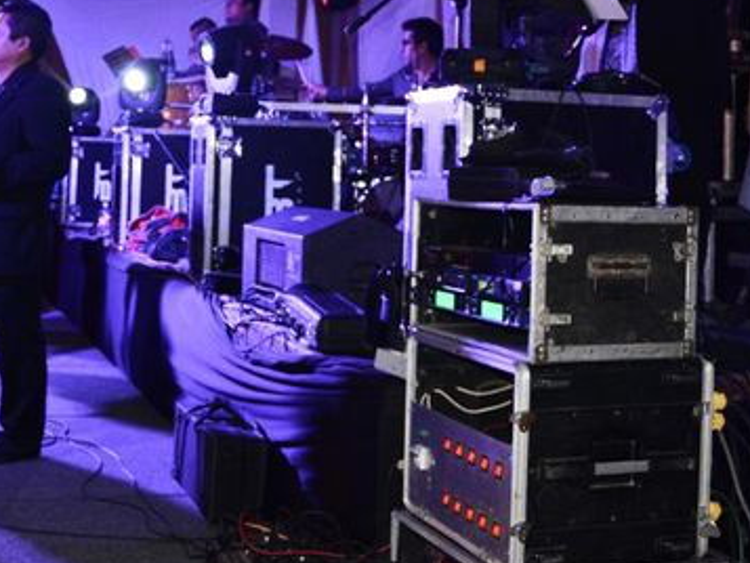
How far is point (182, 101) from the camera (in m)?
7.480
